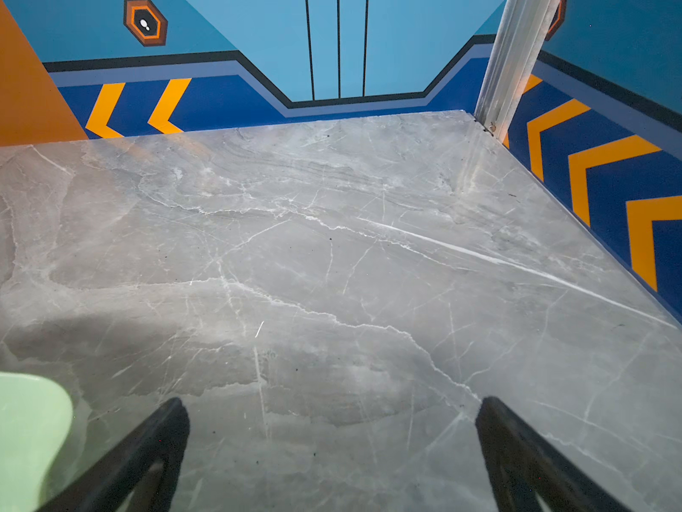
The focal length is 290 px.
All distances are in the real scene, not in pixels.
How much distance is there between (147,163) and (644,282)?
53.2cm

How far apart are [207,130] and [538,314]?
0.44 meters

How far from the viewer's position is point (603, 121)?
0.30 m

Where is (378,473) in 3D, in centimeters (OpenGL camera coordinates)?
(1.9, -10.1, -14.6)

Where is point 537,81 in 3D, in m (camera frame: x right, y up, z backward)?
(0.254, 0.212, -0.371)

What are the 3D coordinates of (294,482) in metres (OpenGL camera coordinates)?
(-0.023, -0.104, -0.144)

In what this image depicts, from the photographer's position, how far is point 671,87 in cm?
24.0

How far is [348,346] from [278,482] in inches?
2.96

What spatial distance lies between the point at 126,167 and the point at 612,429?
0.47m

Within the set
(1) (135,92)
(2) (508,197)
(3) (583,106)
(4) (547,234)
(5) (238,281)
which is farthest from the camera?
(1) (135,92)

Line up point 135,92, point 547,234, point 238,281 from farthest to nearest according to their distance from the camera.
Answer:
point 135,92
point 547,234
point 238,281

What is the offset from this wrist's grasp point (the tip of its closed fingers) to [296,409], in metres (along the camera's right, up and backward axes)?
(-0.023, -0.033, -0.069)

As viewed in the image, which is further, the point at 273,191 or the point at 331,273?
the point at 273,191

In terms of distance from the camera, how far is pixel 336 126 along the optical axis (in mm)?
384

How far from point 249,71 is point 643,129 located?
16.82 inches

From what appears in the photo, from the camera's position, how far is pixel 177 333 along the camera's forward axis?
0.638 ft

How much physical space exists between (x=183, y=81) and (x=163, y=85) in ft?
0.09

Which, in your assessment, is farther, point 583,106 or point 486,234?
point 583,106

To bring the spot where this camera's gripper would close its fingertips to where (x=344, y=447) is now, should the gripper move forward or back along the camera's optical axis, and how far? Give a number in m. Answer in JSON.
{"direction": "forward", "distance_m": 0.057}

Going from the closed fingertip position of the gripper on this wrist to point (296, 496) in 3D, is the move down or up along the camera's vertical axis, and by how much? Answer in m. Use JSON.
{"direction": "down", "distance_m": 0.060}

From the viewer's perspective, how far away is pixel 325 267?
0.23 m

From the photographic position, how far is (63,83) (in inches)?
13.72

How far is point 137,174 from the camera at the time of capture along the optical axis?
1.040 feet

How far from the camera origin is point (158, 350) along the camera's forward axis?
0.614 feet

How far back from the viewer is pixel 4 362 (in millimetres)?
182

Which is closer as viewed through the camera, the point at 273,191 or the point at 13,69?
the point at 273,191

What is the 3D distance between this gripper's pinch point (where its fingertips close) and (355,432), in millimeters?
75
